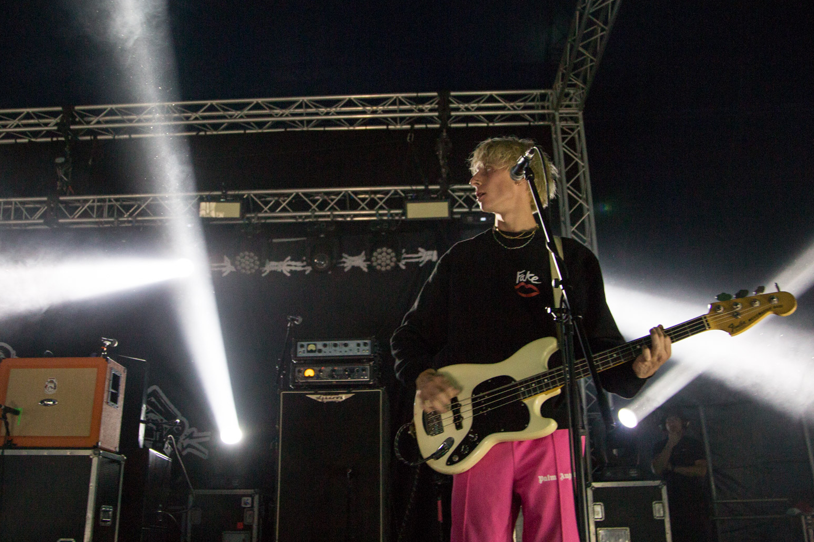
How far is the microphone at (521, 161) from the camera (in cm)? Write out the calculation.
Opposite edges: (534, 146), (514, 180)
Actual size parallel to the image plane ≈ 11.8 cm
Apparent size = √((534 - 514)² + (180 - 146)²) = 39 px
Focal length ≈ 670 px
Distance from the camera = focal length · actual size / apparent size = 670 · 11.8 / 39 = 202.7 cm
